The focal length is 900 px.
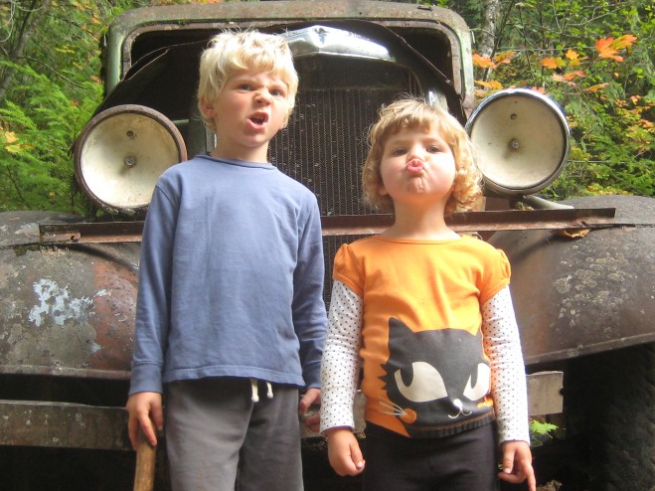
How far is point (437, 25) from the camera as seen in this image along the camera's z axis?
4.11 metres

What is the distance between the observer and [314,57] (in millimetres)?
3459

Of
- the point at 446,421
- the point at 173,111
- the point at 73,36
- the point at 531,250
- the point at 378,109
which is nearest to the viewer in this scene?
the point at 446,421

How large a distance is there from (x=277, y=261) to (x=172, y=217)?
258mm

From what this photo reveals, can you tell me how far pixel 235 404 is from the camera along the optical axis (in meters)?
1.97

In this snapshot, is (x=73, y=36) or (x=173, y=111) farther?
(x=73, y=36)

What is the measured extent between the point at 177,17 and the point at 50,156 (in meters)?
2.39

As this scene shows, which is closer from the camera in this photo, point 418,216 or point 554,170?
point 418,216

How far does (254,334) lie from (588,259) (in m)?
1.25

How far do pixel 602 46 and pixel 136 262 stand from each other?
15.6 feet

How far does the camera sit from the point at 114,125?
310 cm

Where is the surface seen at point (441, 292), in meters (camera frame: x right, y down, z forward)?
(0.24, 0.10, 1.95)

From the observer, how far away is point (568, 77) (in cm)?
747

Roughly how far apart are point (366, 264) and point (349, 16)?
2272mm

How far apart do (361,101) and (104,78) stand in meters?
1.24

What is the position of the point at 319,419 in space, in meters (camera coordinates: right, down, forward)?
(-0.02, 0.40, 2.08)

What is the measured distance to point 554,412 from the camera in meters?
2.47

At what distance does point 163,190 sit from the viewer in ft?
6.68

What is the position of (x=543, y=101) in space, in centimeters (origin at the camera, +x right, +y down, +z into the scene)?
(77, -51, 323)

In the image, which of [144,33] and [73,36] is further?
[73,36]

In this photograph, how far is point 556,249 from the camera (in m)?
2.88

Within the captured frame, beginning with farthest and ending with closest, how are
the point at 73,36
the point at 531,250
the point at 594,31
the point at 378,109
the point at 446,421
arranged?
1. the point at 594,31
2. the point at 73,36
3. the point at 378,109
4. the point at 531,250
5. the point at 446,421

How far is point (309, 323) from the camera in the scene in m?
2.15
